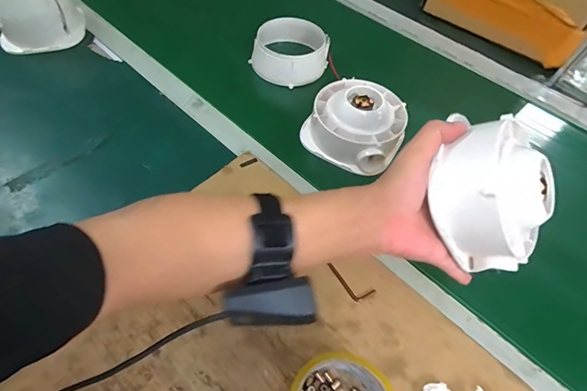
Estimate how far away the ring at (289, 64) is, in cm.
61.5
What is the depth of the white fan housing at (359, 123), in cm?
52.1
